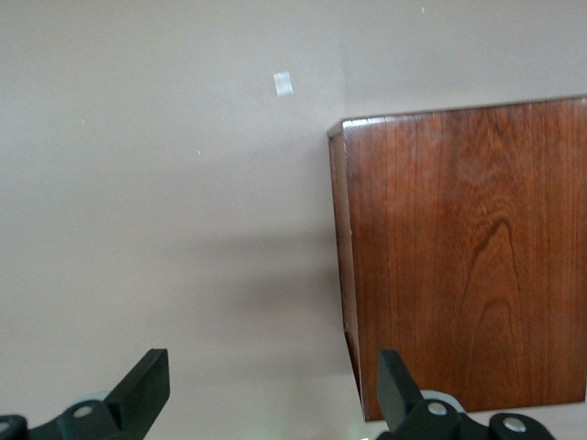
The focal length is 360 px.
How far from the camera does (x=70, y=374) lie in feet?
2.052

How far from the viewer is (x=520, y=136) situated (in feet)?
1.135

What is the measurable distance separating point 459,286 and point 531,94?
1.173ft

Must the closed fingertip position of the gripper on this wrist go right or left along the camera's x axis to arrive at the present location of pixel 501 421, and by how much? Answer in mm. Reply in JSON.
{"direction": "right", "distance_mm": 67}

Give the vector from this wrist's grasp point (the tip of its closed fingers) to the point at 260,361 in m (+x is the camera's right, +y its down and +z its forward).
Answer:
(-0.053, 0.179, 0.457)

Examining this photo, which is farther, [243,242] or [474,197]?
[243,242]

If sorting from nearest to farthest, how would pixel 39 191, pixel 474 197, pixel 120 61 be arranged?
1. pixel 474 197
2. pixel 120 61
3. pixel 39 191

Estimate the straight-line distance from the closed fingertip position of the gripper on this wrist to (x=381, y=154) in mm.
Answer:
244

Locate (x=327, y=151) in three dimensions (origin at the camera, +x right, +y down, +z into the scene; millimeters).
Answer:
(49, -112, 552)

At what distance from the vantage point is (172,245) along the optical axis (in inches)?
22.81

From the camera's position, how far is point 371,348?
39.0cm

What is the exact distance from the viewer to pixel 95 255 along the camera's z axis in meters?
0.583

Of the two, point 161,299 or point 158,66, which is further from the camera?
point 161,299

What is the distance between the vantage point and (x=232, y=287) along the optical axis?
594 mm

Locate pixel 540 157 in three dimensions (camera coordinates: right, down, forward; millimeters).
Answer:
(243, -66, 350)

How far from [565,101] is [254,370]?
1.899 feet

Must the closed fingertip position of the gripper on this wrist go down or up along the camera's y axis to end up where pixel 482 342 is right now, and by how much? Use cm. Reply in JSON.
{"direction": "down", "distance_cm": 6.9}

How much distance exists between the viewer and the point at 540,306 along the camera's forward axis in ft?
1.254

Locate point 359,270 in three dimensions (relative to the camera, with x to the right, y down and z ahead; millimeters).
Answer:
(66, 49, 372)

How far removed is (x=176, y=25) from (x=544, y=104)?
482 mm

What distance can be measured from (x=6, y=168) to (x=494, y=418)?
700 mm

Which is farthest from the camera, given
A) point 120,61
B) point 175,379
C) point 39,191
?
point 175,379

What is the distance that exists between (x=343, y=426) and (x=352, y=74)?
60.7 centimetres

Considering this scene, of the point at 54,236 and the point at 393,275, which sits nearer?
the point at 393,275

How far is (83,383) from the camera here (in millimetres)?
629

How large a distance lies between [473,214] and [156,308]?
507 millimetres

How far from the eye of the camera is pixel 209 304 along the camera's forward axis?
60.0 centimetres
